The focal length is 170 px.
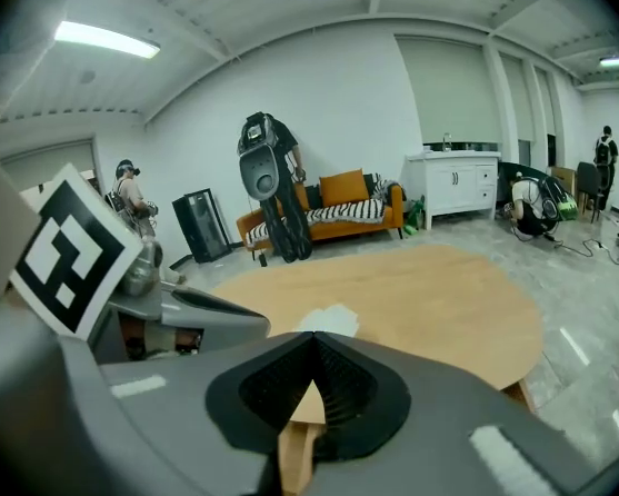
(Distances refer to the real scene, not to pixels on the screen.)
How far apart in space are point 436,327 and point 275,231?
1.431 m

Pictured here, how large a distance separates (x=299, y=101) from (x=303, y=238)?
1.617m

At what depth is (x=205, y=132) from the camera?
1882mm

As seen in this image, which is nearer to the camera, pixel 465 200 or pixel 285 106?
pixel 465 200

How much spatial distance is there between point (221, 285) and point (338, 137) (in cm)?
191.6

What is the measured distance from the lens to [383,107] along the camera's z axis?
4.831 feet

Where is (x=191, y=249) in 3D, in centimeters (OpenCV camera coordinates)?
(-184.2, 2.2, 234.3)

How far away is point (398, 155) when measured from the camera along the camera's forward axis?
5.488 ft

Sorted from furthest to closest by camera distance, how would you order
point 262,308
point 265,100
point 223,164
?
point 223,164
point 265,100
point 262,308

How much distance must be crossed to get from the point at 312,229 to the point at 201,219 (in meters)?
1.682

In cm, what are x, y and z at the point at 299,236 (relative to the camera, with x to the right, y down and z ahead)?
(-9.0, -10.5, 150.9)

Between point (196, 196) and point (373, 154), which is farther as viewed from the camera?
point (196, 196)

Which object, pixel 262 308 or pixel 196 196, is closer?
pixel 262 308

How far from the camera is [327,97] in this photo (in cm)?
153.4

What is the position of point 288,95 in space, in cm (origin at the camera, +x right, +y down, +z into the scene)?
(-26.3, -179.6, 157.8)

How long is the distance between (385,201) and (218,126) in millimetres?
2307

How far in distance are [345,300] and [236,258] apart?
6.798 ft

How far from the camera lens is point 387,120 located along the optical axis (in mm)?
1533

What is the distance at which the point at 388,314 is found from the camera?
328 mm

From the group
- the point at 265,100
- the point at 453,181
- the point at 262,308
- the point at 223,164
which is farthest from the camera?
the point at 223,164

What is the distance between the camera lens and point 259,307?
465mm

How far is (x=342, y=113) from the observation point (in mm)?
1594

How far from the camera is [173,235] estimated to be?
248.3 centimetres
